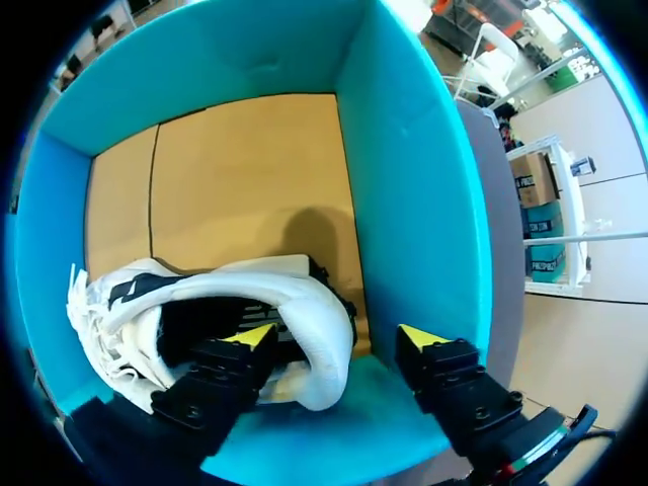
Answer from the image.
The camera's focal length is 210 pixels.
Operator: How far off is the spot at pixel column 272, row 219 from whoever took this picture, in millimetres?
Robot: Looks like 180 mm.
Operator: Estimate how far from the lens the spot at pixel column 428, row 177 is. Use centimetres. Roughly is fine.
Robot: Approximately 9 cm.
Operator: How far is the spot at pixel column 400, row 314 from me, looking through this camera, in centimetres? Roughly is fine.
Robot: The spot at pixel column 400, row 314 sits about 14 cm away.
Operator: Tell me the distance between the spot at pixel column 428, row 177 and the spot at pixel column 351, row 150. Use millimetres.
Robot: My estimate is 108 mm.
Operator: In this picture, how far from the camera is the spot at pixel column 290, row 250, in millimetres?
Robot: 183 mm, roughly.
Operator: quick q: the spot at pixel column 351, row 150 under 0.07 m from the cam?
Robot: No.
